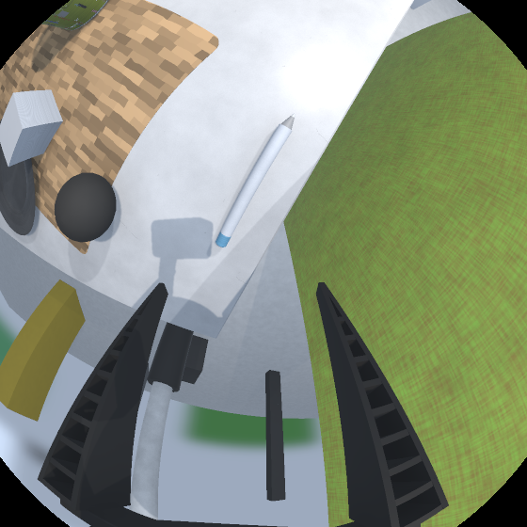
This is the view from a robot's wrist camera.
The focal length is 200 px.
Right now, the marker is 4 inches from the gripper tips.
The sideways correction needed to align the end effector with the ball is 5 inches to the left.
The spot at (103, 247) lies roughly 8 inches from the fingertips.
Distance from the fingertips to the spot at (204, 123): 5 inches.
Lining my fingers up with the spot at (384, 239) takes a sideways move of 9 inches to the right.
